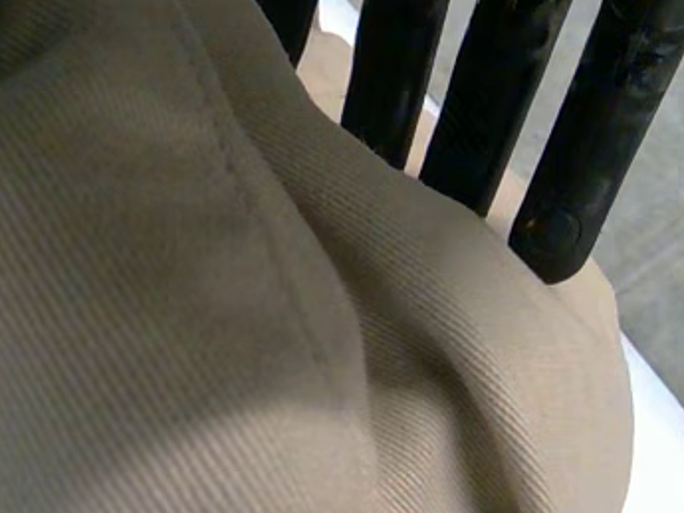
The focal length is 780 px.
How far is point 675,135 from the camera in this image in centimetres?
66.7

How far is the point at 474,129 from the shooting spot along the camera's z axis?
0.126 m

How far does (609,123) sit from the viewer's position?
4.48 inches

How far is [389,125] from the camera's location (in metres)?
0.140

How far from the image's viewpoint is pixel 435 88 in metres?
0.799

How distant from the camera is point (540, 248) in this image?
12.0 cm

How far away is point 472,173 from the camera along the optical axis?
5.06 inches

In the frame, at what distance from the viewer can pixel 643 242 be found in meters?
0.667

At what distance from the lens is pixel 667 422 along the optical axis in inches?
20.48
